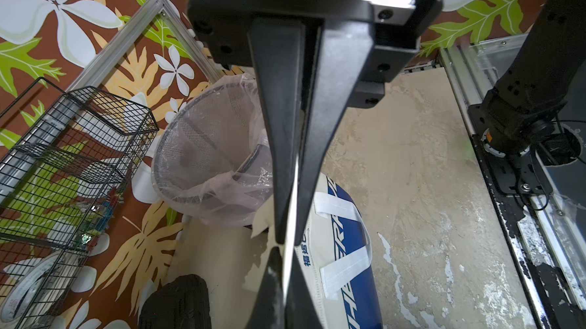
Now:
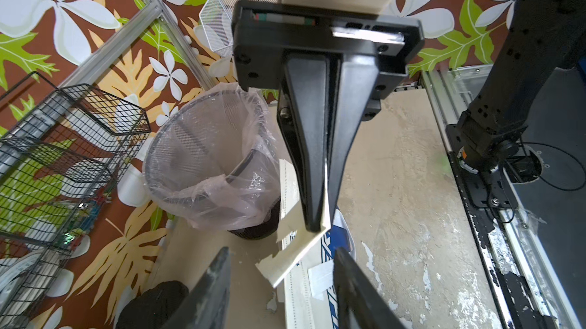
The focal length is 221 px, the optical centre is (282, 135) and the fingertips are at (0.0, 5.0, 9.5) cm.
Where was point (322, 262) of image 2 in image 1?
[336, 259]
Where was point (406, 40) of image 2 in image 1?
[418, 3]
